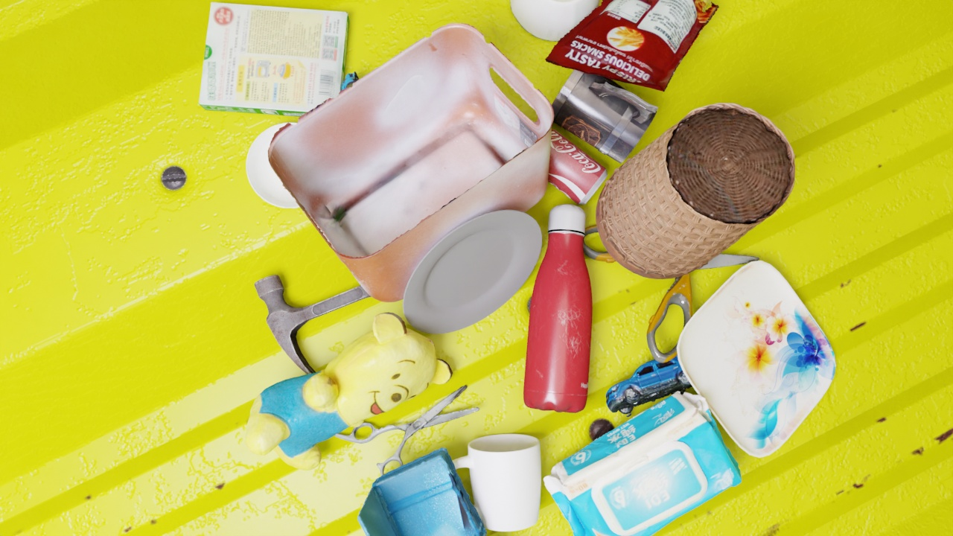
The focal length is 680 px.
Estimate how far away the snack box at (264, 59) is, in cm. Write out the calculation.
Opposite edges: (203, 59), (344, 59)
Physical size ≈ 17.2 cm
Size in the image = 344 - 203 = 141 px
Depth = focal length · physical size / size in the image = 680 · 17.2 / 141 = 83.0 cm
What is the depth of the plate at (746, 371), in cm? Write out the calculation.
Opposite edges: (711, 295), (804, 419)
Physical size ≈ 18.1 cm
Size in the image = √((804 - 711)² + (419 - 295)²) = 155 px
Depth = focal length · physical size / size in the image = 680 · 18.1 / 155 = 79.4 cm
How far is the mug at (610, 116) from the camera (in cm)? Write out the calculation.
Opposite edges: (560, 89), (641, 136)
Physical size ≈ 11.0 cm
Size in the image = √((641 - 560)² + (136 - 89)²) = 94 px
Depth = focal length · physical size / size in the image = 680 · 11.0 / 94 = 79.6 cm
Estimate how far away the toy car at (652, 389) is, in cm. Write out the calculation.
Opposite edges: (606, 403), (682, 370)
Physical size ≈ 9.7 cm
Size in the image = √((682 - 606)² + (403 - 370)²) = 83 px
Depth = focal length · physical size / size in the image = 680 · 9.7 / 83 = 79.5 cm
